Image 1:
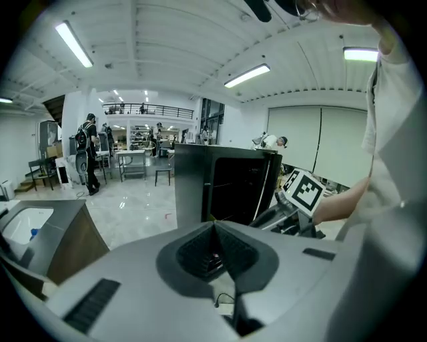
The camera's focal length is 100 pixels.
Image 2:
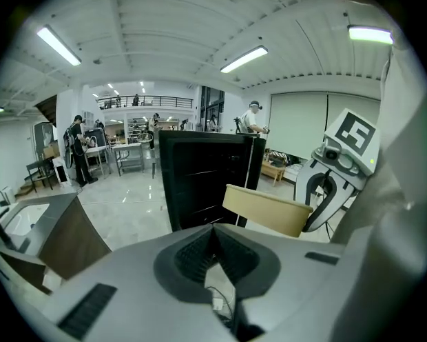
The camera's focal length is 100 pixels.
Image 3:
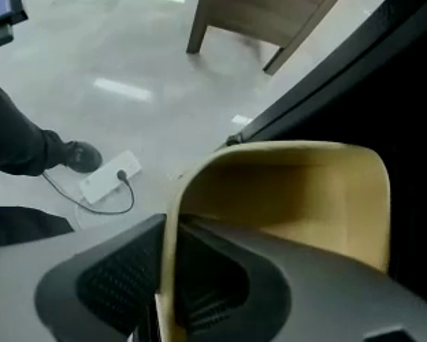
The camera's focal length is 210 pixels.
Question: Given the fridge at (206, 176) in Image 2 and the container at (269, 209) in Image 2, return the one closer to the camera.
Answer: the container

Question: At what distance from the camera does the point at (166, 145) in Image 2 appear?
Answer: around 0.26 meters

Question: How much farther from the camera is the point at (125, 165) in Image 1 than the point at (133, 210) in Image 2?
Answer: 1.02 meters

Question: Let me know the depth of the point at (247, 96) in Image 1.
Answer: around 3.04 meters

